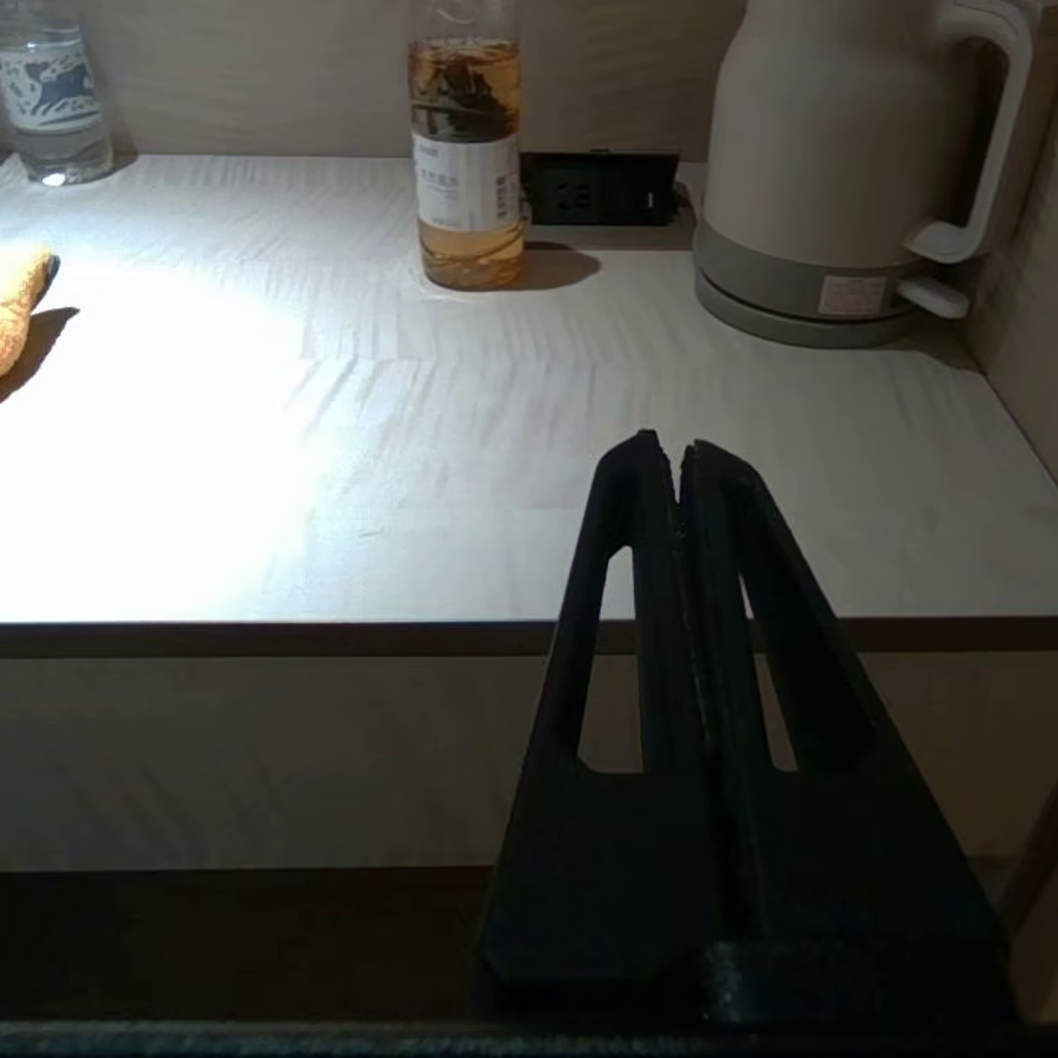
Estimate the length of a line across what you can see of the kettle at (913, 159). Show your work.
Real size ~ 16.7 cm
Edge pixels: (713, 126), (1028, 178)
Apparent size = sqrt((1028 - 713)**2 + (178 - 126)**2) = 319 px
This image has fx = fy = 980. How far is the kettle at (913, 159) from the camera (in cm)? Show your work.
Depth = focal length * real size / apparent size = 980 * 16.7 / 319 = 51.3 cm
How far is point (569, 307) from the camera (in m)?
0.581
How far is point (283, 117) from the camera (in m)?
0.754
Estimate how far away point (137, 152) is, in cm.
76.1
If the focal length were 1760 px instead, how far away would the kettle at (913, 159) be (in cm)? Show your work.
Depth = focal length * real size / apparent size = 1760 * 16.7 / 319 = 92.1 cm
